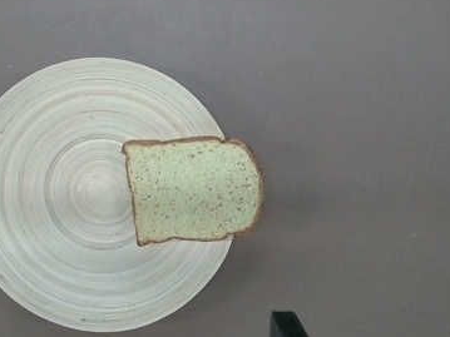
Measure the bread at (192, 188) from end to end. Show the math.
Actual size ≈ 13.4 cm
Endpoints: (132, 193), (262, 184)
Apparent size = √((262 - 132)² + (193 - 184)²) = 130 px
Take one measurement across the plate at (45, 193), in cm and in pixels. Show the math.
Actual size ≈ 30.0 cm
Endpoints: (84, 59), (103, 331)
Apparent size = √((103 - 84)² + (331 - 59)²) = 273 px
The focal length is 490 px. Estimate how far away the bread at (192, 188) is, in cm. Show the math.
Depth = focal length × actual size / apparent size = 490 × 13.4 / 130 = 50.5 cm
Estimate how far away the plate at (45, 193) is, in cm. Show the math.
Depth = focal length × actual size / apparent size = 490 × 30.0 / 273 = 53.8 cm
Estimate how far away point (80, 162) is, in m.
0.548
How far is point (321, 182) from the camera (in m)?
0.551
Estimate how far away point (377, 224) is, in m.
0.552
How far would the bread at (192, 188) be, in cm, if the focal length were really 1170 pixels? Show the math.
Depth = focal length × actual size / apparent size = 1170 × 13.4 / 130 = 120.6 cm
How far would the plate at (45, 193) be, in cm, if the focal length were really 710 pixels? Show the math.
Depth = focal length × actual size / apparent size = 710 × 30.0 / 273 = 78.0 cm
